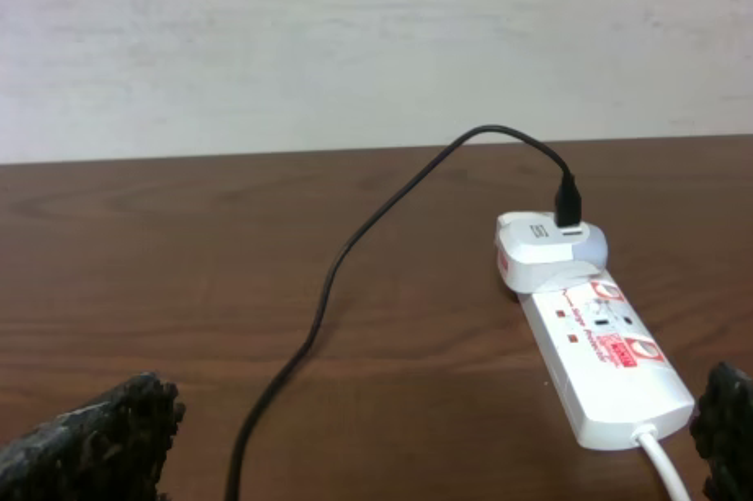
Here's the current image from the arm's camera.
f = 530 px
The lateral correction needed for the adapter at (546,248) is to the right.
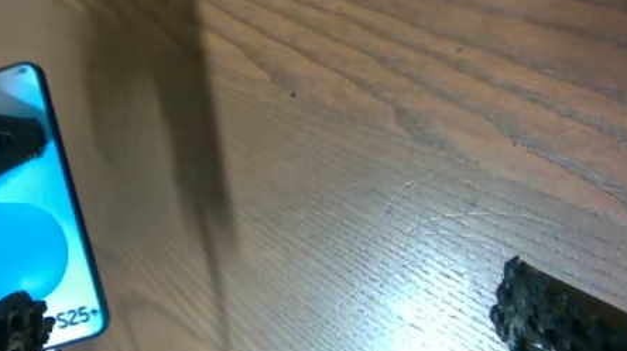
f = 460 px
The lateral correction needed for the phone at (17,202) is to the left.
